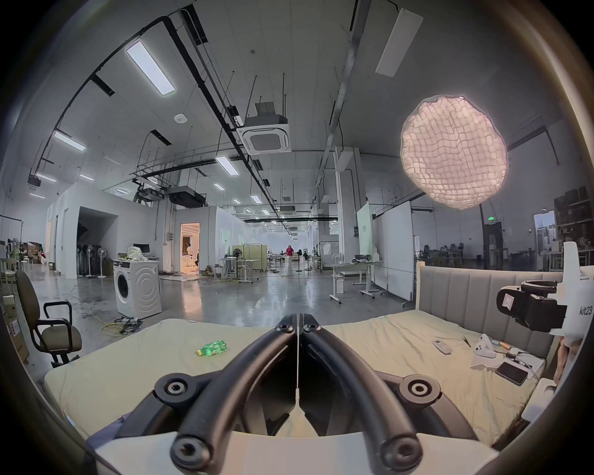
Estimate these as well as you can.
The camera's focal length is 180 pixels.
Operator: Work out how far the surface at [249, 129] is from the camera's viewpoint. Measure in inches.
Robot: Estimated at 112.8 in.
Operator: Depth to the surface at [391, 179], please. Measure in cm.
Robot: 699.4 cm, roughly.
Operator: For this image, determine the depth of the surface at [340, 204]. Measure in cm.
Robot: It's roughly 639.7 cm from the lens.
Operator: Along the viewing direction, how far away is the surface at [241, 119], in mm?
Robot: Its depth is about 4553 mm.
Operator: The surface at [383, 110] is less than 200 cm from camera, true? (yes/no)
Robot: No
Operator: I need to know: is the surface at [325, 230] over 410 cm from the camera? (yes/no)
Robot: Yes
